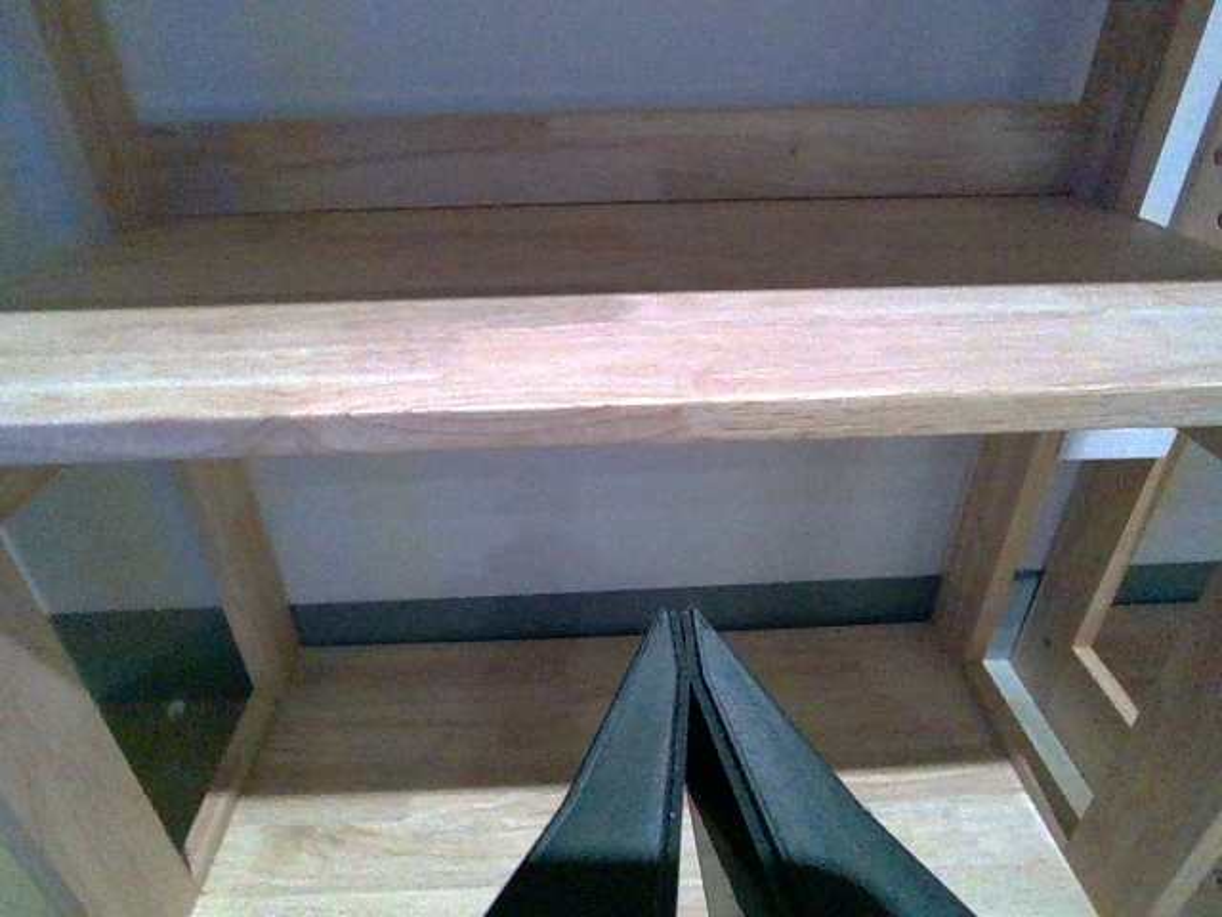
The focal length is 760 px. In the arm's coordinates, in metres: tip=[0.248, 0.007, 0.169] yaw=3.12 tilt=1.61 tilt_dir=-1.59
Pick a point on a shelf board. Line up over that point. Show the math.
Shelf board: at (611, 365)
Going straight down, the gripper lands at: (669, 894)
Offset right in the image ≈ -0.010 m
Offset up in the image ≈ 0.203 m
Image right, in the arm's axes = (cos(yaw), sin(yaw)) = (cos(3.12), sin(3.12)) = (-1.000, 0.022)
Image up, in the arm's axes = (-sin(yaw), cos(yaw)) = (-0.022, -1.000)
Move = offset right * image right + offset up * image up = -0.010 * (-1.000, 0.022) + 0.203 * (-0.022, -1.000) = (0.006, -0.203) m
Target = tip + move = (0.248, 0.007) + (0.006, -0.203) = (0.254, -0.196) m
Distance to move = sqrt(0.006^2 + (-0.203)^2) = 0.203 m
Lined up before the move (within 0.02 m)? 0.203 >= 0.02, so no
